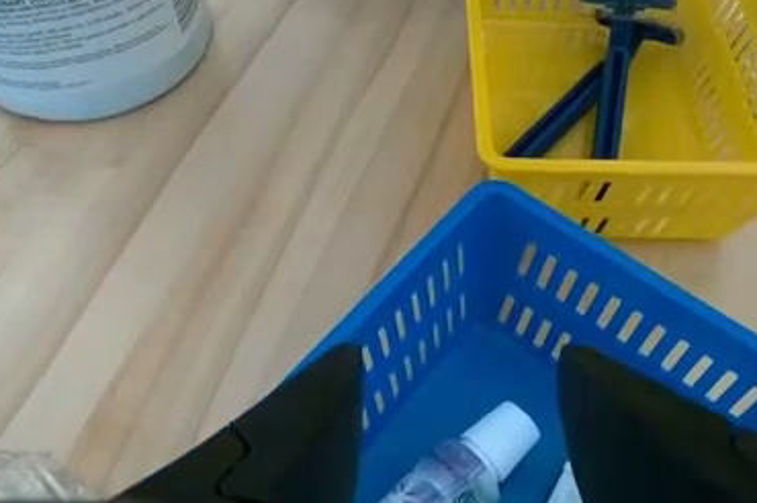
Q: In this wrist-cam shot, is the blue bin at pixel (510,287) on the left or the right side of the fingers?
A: Right, that's it.
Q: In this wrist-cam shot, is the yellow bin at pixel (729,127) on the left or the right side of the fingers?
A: Right, that's it.
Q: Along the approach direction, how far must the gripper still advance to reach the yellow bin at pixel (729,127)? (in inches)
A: Around 6 inches forward.
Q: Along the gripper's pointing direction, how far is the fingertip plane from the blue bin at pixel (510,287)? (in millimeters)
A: 98 millimeters along the approach axis.
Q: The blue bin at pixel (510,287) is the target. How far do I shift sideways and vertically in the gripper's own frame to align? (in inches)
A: It's 1 inch right and 1 inch down.
